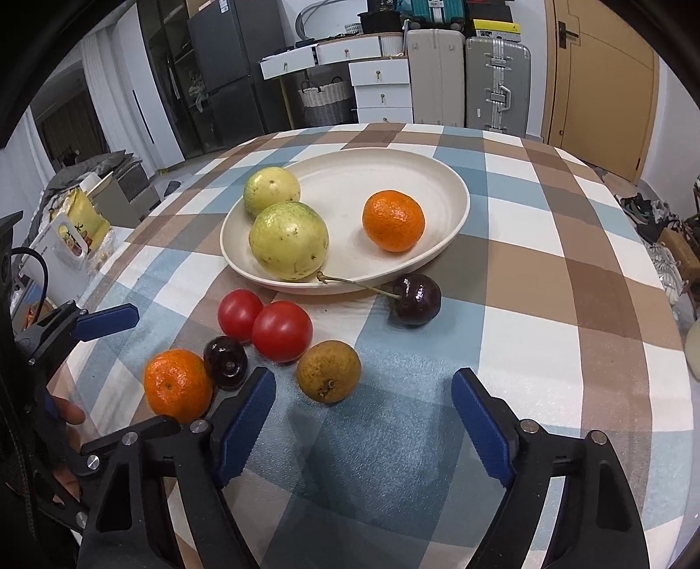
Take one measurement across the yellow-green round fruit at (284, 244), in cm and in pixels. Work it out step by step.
Real size ~ 4.5 cm
Opposite edges: (263, 267), (316, 213)
Size in pixels = sqrt((316 - 263)**2 + (267 - 213)**2) = 76 px
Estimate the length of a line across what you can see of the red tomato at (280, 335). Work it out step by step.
Real size ~ 3.1 cm
Opposite edges: (269, 358), (296, 304)
Size in pixels = sqrt((296 - 269)**2 + (358 - 304)**2) = 60 px
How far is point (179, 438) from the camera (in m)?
0.061
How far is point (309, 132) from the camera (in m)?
0.420
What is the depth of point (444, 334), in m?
0.144
